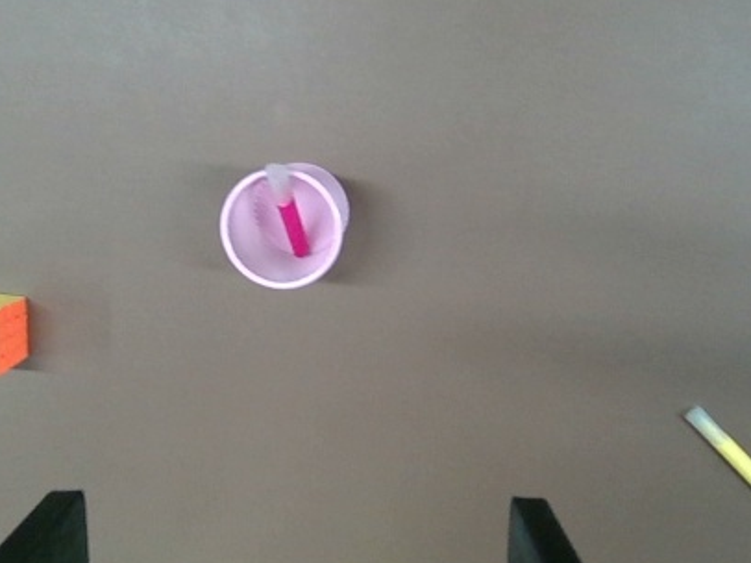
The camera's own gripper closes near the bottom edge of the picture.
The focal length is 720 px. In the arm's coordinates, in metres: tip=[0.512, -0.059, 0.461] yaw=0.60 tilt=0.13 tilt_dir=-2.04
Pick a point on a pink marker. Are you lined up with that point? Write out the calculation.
Pink marker: at (278, 176)
Where the gripper would land: (395, 258)
Offset right in the picture ≈ -0.077 m
Offset up in the picture ≈ 0.075 m
Picture right, in the arm's axes = (cos(yaw), sin(yaw)) = (cos(0.60), sin(0.60)) = (0.825, 0.565)
Picture up, in the arm's axes = (-sin(yaw), cos(yaw)) = (-0.565, 0.825)
Move = offset right × picture right + offset up × picture up = -0.077 × (0.825, 0.565) + 0.075 × (-0.565, 0.825) = (-0.106, 0.018) m
Target = tip + move = (0.512, -0.059) + (-0.106, 0.018) = (0.406, -0.041) m
Length of the move = √((-0.106)² + 0.018²) = 0.108 m
Lined up (within 0.02 m)? 0.108 ≥ 0.02, so no
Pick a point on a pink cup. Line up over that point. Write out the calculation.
Pink cup: at (254, 234)
Where the gripper would land: (395, 258)
Offset right in the picture ≈ -0.114 m
Offset up in the picture ≈ 0.027 m
Picture right, in the arm's axes = (cos(yaw), sin(yaw)) = (cos(0.60), sin(0.60)) = (0.825, 0.565)
Picture up, in the arm's axes = (-sin(yaw), cos(yaw)) = (-0.565, 0.825)
Move = offset right × picture right + offset up × picture up = -0.114 × (0.825, 0.565) + 0.027 × (-0.565, 0.825) = (-0.109, -0.042) m
Target = tip + move = (0.512, -0.059) + (-0.109, -0.042) = (0.403, -0.101) m
Length of the move = √((-0.109)² + (-0.042)²) = 0.117 m
Lined up before moving (within 0.02 m)? 0.117 ≥ 0.02, so no
